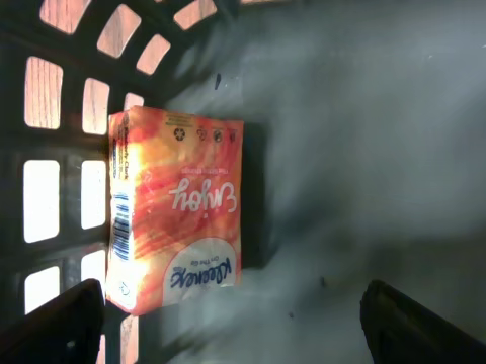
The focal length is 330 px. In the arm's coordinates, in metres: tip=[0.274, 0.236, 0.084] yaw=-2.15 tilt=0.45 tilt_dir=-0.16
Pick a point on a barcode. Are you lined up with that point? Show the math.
Barcode: pixel (122, 239)
Going straight down, the gripper lands at: (251, 248)
Error right in the picture ≈ -0.041 m
Error up in the picture ≈ 0.011 m
Picture right, in the arm's axes = (cos(yaw), sin(yaw)) = (cos(-2.15), sin(-2.15)) = (-0.547, -0.837)
Picture up, in the arm's axes = (-sin(yaw), cos(yaw)) = (0.837, -0.547)
Move = error right * picture right + error up * picture up = -0.041 * (-0.547, -0.837) + 0.011 * (0.837, -0.547) = (0.032, 0.028) m
Goal = tip + move = (0.274, 0.236) + (0.032, 0.028) = (0.306, 0.264) m
Length of the move = sqrt(0.032^2 + 0.028^2) = 0.043 m
Lined up (within 0.02 m)? 0.043 >= 0.02, so no
